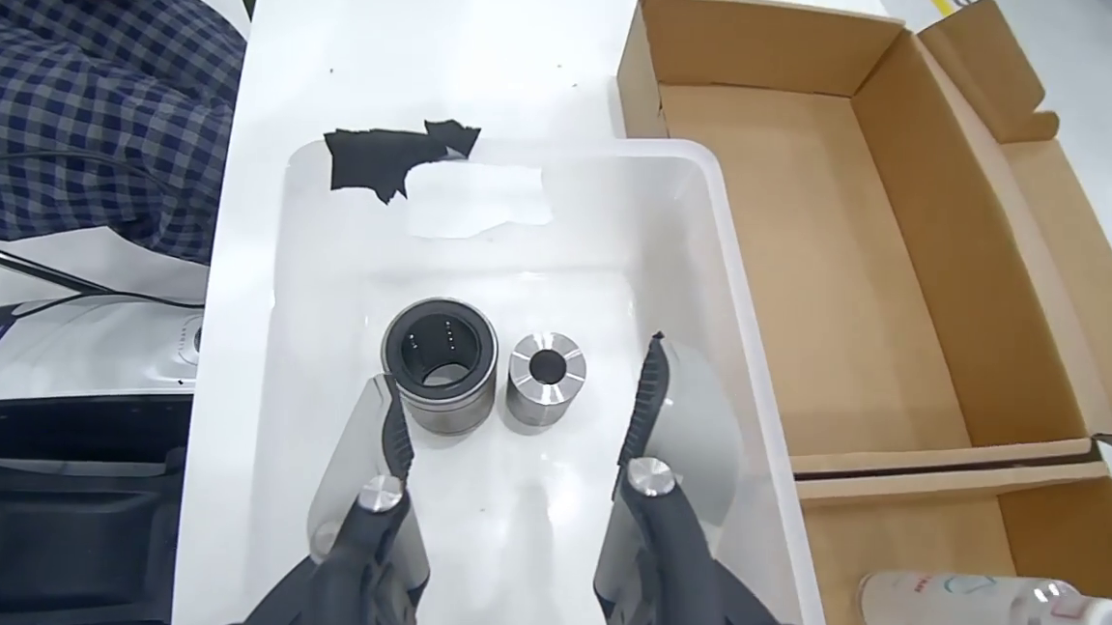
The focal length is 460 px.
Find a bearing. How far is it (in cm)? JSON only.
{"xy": [439, 364], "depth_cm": 24.0}
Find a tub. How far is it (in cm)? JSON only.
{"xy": [510, 289], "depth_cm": 29.0}
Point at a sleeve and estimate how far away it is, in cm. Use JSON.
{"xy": [546, 377], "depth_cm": 22.8}
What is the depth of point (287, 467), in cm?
18.1
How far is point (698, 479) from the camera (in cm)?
9.8
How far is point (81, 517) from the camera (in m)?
0.476
